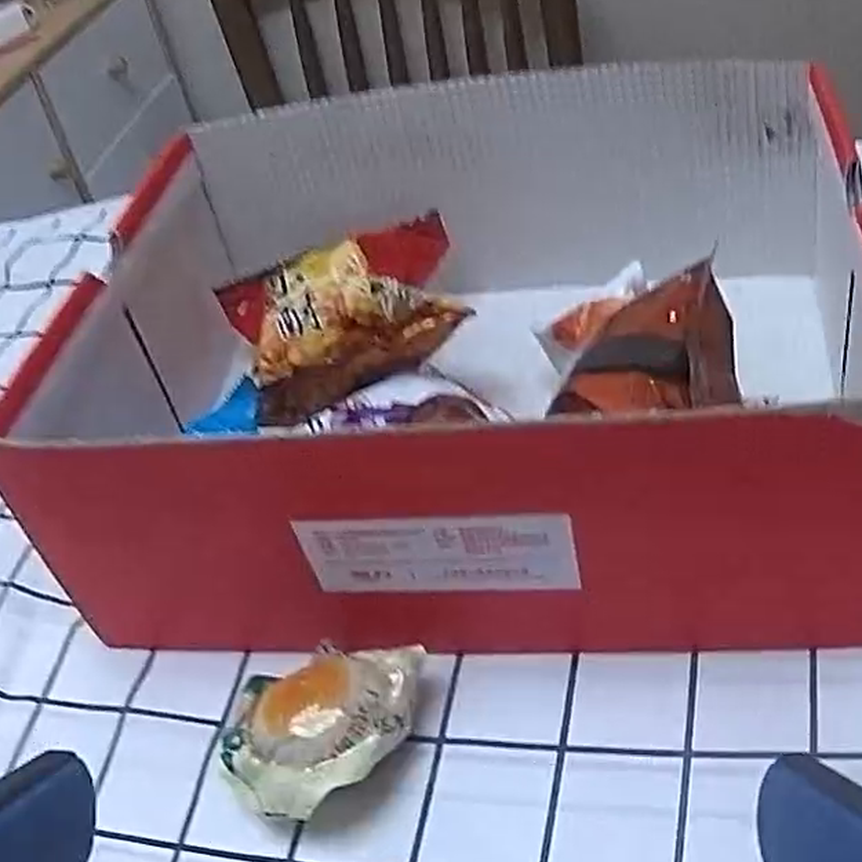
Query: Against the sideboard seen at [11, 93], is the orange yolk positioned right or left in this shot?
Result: Right
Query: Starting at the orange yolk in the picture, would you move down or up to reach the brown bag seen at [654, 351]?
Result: Up
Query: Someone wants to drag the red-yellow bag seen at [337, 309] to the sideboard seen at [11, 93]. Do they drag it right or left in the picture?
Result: Left
